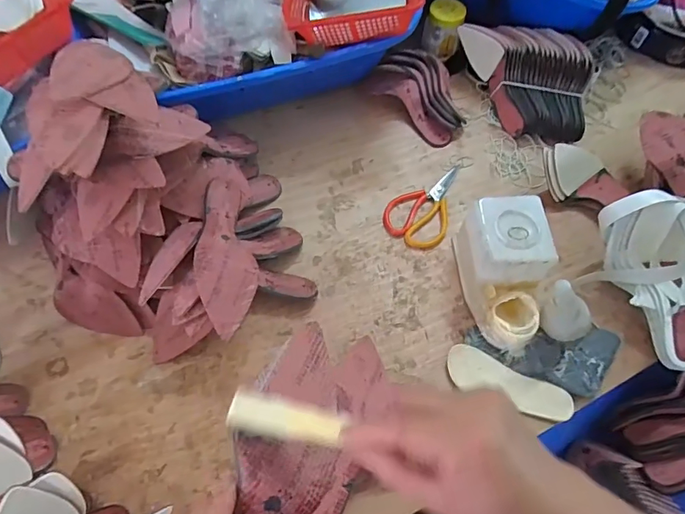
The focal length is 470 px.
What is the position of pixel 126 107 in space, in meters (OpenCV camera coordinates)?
(-0.253, -0.176, 0.552)

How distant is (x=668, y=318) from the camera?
67.3 cm

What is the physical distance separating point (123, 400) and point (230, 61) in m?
0.53

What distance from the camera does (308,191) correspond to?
33.34 inches

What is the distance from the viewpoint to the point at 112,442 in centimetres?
63.7

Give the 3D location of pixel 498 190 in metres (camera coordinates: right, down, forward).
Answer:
(0.287, -0.122, 0.866)

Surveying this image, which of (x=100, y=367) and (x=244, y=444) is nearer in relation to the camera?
(x=244, y=444)

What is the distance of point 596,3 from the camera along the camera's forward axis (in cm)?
83.6

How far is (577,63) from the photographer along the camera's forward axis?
0.91 m

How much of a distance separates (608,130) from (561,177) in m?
0.22

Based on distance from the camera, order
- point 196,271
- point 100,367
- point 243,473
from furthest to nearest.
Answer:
1. point 100,367
2. point 196,271
3. point 243,473

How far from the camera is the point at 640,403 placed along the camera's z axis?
83.1 cm

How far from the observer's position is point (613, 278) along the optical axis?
2.442 feet

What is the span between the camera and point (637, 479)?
0.80m

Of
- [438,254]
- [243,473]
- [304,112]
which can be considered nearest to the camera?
[243,473]

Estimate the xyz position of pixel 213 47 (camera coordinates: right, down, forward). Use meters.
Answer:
(-0.202, -0.326, 0.734)

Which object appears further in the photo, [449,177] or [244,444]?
[449,177]

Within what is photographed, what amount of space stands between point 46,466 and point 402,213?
638mm

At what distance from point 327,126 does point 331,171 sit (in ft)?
0.37

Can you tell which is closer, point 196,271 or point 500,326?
point 196,271

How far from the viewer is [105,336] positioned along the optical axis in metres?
0.70

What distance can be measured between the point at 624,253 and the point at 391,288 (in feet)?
1.16

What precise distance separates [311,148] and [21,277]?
1.755 feet
